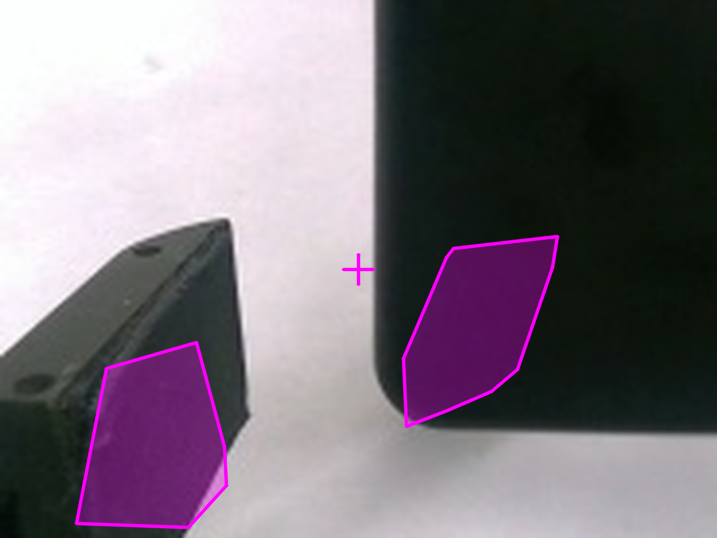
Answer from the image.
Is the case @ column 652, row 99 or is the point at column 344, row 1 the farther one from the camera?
The point at column 344, row 1
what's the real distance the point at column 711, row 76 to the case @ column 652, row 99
0.008 metres
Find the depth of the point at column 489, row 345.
0.124 metres
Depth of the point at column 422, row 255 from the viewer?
0.119 metres
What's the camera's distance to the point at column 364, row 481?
0.163 metres
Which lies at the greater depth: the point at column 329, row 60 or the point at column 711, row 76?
The point at column 329, row 60
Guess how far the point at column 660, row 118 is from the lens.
0.107 metres
